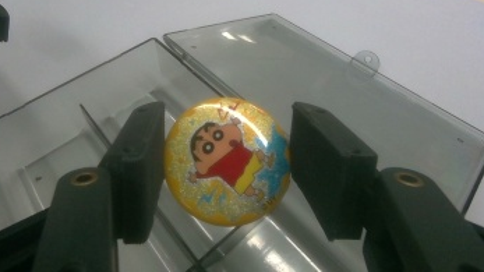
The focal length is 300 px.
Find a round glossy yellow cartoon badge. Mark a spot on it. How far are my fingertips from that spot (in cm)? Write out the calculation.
Where the fingertips would meet: pixel (225, 122), depth ≈ 11.2 cm
Round glossy yellow cartoon badge: pixel (228, 166), depth ≈ 8.6 cm
Ahead = object depth - fingertip depth = 8.6 - 11.2 = -2.6 cm
Right of the fingertips ≈ -0.1 cm
Down from the fingertips ≈ 1.1 cm
Distance = √(ahead² + right² + down²) = √((-2.6)² + (-0.1)² + 1.1²) = 2.8 cm
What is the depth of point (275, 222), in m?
0.164
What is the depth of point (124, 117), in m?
0.213
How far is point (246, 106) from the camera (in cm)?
9.0
